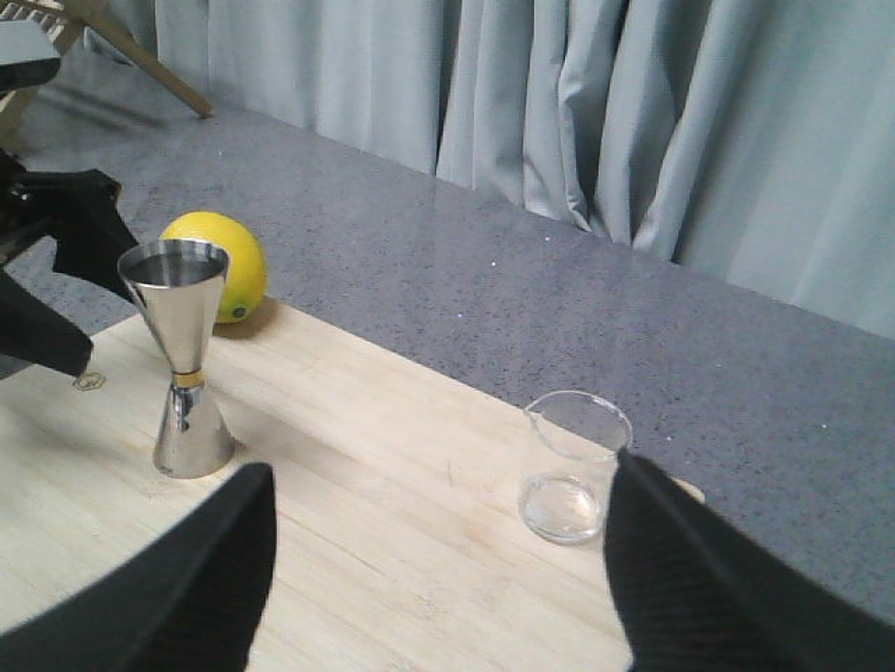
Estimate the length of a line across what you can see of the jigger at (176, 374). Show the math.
Real span ≈ 12.1 cm
Opposite edges: (171, 239), (180, 477)
Span in the image = √((180 - 171)² + (477 - 239)²) = 238 px
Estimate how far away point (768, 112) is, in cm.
59.9
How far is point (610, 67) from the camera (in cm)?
62.8
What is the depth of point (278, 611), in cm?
29.4
